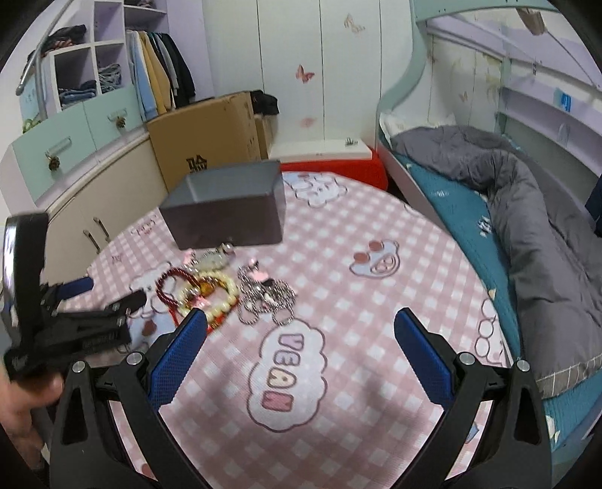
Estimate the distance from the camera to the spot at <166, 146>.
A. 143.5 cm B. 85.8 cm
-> B.
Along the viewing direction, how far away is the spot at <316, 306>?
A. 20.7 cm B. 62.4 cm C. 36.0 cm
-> A.
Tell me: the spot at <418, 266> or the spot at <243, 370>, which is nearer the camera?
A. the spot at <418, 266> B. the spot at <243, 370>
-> B.
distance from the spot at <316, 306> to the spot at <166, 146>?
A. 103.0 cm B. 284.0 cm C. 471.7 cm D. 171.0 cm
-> A.
